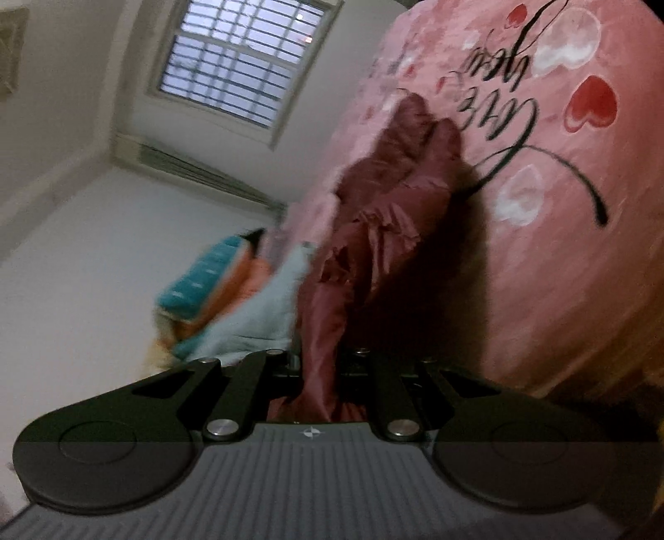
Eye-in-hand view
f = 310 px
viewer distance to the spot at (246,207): 2.86 m
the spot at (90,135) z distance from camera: 1.99 m
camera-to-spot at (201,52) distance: 2.11 m
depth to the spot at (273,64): 2.23 m
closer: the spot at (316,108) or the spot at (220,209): The spot at (316,108)
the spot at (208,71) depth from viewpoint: 2.24 m
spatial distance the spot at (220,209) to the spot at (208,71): 1.35 m
